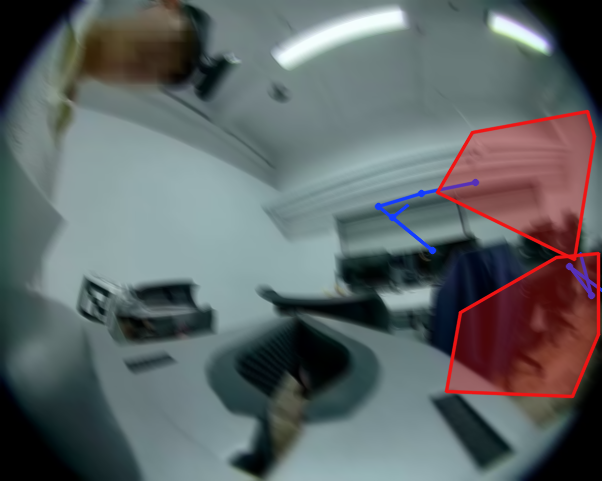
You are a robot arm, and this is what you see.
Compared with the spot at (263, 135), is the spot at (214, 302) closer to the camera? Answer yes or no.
yes
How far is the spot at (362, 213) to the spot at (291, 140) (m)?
roughly 1.79 meters
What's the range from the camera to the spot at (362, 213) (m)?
roughly 1.96 meters
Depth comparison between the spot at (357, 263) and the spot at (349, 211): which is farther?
the spot at (349, 211)
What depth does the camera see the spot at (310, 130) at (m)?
roughly 2.02 meters
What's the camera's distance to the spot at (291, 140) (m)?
roughly 2.24 meters
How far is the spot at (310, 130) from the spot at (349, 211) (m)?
roughly 1.54 meters
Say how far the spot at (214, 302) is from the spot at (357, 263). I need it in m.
roughly 1.60 meters
